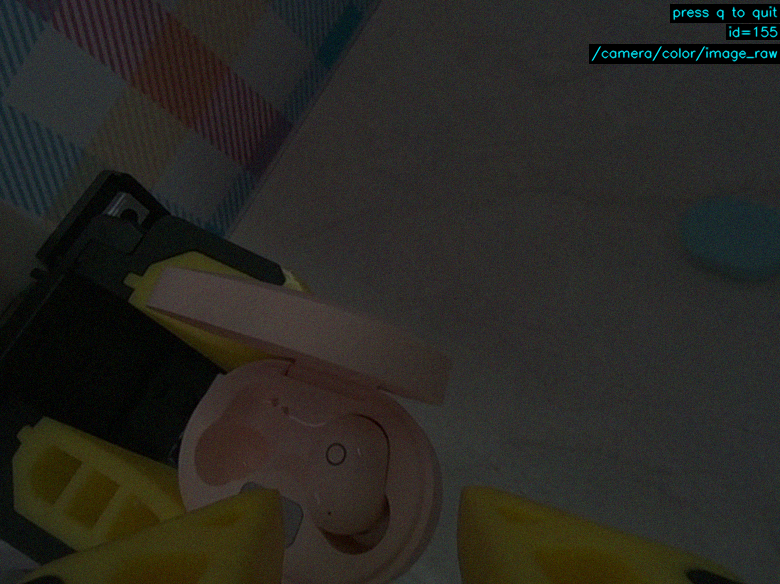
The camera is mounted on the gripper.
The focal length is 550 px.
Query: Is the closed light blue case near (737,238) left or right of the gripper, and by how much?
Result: right: 8.6 inches
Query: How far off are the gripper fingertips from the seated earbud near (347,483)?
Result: 0.3 inches
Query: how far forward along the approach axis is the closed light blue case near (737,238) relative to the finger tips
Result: 9.4 inches
